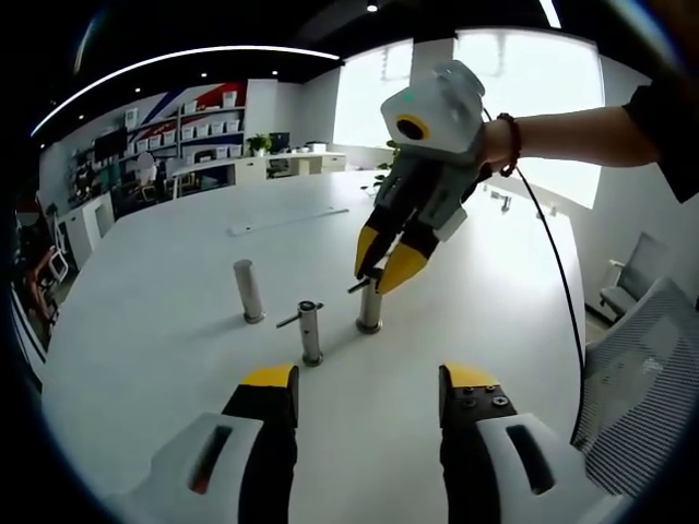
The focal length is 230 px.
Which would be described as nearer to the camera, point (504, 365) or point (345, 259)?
point (504, 365)

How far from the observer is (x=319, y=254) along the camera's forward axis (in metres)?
0.360

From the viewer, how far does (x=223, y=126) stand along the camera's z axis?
3.428 meters

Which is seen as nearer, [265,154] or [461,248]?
[461,248]

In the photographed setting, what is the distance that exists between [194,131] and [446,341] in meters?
5.226

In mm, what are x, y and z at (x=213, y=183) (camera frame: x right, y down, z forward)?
(-2938, -1612, 3632)

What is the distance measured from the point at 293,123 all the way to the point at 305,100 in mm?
633

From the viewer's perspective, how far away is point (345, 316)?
245mm

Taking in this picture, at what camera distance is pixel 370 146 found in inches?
133.23

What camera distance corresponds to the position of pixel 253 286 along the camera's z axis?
207mm

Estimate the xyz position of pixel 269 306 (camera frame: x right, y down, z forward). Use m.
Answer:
(-0.107, 0.045, 0.246)

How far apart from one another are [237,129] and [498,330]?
208.73 inches

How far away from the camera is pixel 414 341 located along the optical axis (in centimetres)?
22.1

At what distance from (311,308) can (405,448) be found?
124 mm

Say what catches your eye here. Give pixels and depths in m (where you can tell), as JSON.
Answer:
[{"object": "cotter pin", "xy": [364, 286], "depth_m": 0.210}, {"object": "white power strip", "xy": [287, 223], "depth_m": 0.471}, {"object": "mesh chair", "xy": [644, 338]}]

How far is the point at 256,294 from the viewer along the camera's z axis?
213 mm

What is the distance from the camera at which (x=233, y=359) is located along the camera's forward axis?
0.175 metres

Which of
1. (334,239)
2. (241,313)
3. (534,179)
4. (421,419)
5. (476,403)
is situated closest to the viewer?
(476,403)
